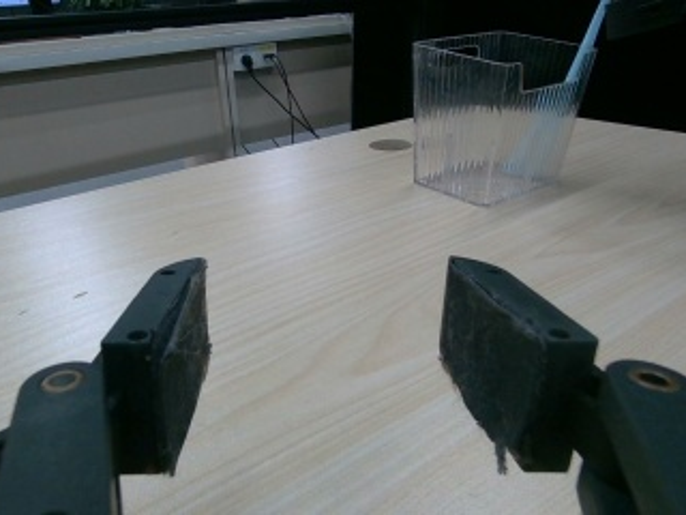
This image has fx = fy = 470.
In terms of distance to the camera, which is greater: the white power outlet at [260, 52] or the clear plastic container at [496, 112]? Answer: The white power outlet
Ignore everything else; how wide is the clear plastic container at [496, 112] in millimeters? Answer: Roughly 124mm
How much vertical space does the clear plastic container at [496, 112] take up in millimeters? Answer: Roughly 108mm
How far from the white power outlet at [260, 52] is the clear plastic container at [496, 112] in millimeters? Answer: Roughly 1398mm
